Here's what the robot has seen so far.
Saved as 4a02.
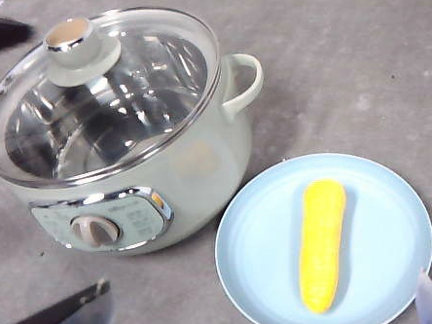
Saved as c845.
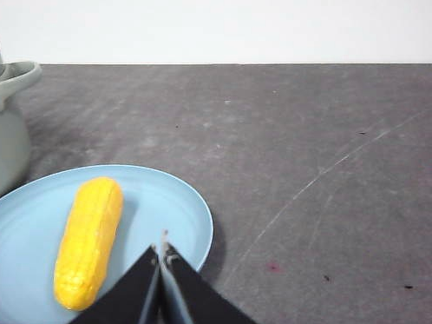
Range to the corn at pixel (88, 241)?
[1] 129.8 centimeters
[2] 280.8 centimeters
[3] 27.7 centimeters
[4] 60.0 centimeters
[3]

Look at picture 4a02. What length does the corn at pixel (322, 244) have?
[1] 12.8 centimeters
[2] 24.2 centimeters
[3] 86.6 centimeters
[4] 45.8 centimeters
[1]

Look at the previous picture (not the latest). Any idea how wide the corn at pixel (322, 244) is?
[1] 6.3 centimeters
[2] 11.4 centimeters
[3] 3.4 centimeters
[3]

